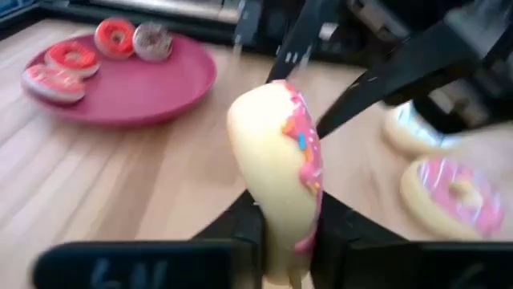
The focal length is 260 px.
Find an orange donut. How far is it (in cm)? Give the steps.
Position in the image: (115, 30)
Endpoints: (114, 18), (114, 57)
Apparent size = 57 - 18 = 39 px
Physical size ≈ 5.2 cm
Distance = focal length · physical size / apparent size = 260 · 5.2 / 39 = 34.7 cm
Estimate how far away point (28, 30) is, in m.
0.36
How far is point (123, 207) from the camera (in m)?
0.20
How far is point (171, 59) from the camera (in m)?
0.35
